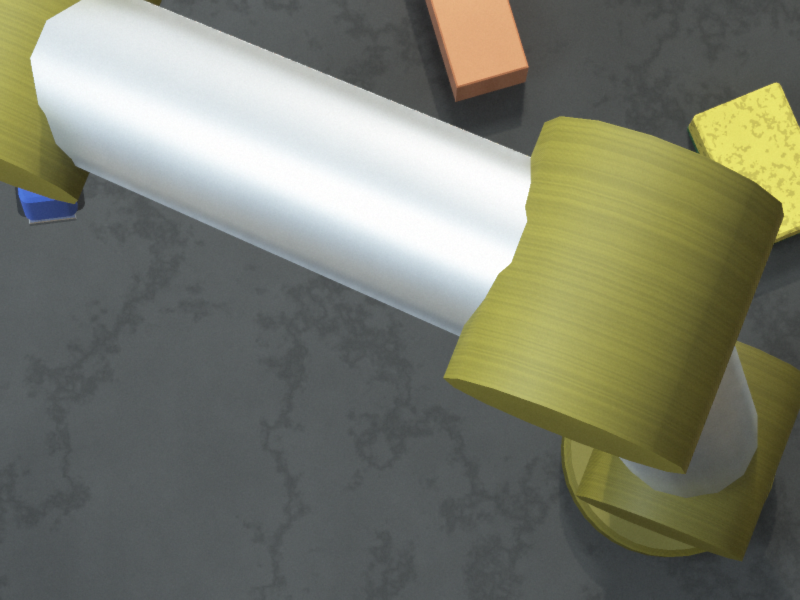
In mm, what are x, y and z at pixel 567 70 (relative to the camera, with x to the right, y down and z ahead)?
(103, -141, 1392)

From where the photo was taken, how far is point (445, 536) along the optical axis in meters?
1.36

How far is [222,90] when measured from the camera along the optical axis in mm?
873

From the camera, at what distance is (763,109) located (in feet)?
4.44

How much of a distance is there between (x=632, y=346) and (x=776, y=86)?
59.4cm

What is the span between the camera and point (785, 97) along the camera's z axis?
53.33 inches

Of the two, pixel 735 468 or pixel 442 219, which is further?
pixel 735 468

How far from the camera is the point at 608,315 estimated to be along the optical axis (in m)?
0.80

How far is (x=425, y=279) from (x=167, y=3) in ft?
1.99

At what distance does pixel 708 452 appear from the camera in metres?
1.05

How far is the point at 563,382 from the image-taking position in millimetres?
794

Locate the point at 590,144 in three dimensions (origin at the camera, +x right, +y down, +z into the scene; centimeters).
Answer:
(6.9, -5.6, 81.3)

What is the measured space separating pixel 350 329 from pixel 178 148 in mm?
505

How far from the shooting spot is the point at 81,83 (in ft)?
2.93

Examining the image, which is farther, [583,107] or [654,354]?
[583,107]

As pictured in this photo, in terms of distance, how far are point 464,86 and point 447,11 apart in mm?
46

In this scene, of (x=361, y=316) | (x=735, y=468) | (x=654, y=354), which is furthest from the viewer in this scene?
(x=361, y=316)

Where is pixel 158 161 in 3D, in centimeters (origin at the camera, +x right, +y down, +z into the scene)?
(-9.4, -5.4, 88.4)

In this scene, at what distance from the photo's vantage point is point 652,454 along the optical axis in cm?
81.1

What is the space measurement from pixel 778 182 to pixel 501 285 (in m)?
0.56

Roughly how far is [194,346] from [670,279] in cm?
61.5

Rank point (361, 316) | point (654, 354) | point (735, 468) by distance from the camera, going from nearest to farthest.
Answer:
point (654, 354), point (735, 468), point (361, 316)

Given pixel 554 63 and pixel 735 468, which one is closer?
pixel 735 468
